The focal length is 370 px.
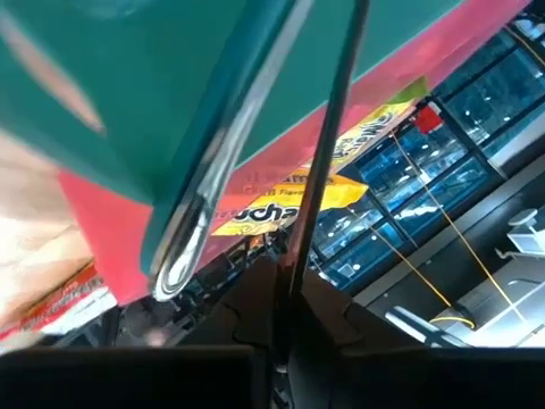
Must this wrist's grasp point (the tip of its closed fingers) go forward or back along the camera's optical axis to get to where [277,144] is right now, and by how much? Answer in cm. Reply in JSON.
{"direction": "forward", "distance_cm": 4.0}

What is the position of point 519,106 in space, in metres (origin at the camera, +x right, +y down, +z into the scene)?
(2.783, -1.111, 4.355)

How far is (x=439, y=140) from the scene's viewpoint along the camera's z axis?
4.400 metres

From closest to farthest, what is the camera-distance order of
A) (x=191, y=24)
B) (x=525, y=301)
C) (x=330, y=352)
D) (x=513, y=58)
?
(x=330, y=352), (x=191, y=24), (x=525, y=301), (x=513, y=58)

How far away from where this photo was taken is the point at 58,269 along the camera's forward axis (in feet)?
0.932

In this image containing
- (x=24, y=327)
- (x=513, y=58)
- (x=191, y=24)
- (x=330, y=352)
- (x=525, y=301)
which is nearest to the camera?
(x=330, y=352)

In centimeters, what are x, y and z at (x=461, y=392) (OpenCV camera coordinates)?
(1.9, 1.9, 3.8)

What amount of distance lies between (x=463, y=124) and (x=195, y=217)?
16.066 ft

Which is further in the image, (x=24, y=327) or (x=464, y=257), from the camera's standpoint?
(x=464, y=257)

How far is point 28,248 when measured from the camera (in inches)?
8.35

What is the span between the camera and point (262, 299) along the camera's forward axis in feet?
0.250

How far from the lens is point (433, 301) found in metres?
4.350

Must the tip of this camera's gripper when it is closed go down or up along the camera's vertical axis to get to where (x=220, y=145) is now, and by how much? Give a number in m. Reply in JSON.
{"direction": "up", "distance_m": 0.033}

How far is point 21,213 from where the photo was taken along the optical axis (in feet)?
0.558

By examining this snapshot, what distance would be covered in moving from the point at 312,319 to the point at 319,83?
76 millimetres

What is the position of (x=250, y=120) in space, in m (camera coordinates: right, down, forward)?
(-0.005, -0.018, 0.082)

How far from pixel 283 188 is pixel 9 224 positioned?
0.140 metres

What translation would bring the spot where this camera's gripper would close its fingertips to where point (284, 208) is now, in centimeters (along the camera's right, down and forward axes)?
(0.4, -1.8, 10.0)

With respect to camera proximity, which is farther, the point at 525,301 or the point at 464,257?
the point at 464,257

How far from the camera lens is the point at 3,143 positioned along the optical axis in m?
0.123

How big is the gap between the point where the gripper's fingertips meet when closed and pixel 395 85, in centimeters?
10.3

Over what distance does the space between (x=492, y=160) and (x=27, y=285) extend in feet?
16.139

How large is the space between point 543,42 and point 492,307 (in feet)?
8.633

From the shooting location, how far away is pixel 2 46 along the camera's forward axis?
0.090 m

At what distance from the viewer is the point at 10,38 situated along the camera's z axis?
0.090 metres

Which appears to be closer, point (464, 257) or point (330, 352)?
point (330, 352)

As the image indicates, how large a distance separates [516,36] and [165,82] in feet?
17.684
